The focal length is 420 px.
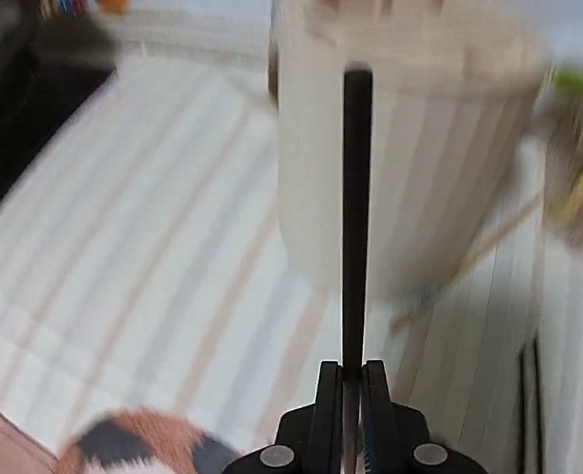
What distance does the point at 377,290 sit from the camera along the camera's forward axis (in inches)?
12.48

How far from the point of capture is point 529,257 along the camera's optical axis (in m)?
0.338

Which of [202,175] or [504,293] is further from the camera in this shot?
[202,175]

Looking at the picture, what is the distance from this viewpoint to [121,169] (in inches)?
16.19

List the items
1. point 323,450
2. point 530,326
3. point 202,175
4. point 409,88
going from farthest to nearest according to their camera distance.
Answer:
point 202,175 > point 530,326 > point 409,88 > point 323,450

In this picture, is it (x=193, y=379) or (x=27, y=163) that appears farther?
(x=27, y=163)

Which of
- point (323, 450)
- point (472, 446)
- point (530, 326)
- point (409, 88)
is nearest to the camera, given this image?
point (323, 450)

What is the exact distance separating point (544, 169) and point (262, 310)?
33.7 cm

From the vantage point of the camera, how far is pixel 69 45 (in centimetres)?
57.2

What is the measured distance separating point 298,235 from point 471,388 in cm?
17.5

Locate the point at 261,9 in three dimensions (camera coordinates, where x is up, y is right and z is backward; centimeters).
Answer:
(26.9, -4.2, -44.6)

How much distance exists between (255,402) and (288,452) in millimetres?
223

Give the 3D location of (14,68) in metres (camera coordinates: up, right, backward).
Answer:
(0.198, -0.330, -0.384)

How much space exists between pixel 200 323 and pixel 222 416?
75 mm

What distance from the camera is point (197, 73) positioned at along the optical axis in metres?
0.493

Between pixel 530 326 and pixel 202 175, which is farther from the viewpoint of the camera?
pixel 202 175

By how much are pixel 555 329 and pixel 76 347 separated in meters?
0.405

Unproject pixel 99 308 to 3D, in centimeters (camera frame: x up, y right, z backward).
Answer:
(-5.7, -16.4, -32.7)

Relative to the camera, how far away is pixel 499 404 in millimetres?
271

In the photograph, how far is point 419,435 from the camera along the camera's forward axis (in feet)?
0.268

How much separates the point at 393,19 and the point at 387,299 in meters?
0.210

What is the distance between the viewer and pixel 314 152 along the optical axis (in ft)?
0.750

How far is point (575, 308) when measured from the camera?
308 mm
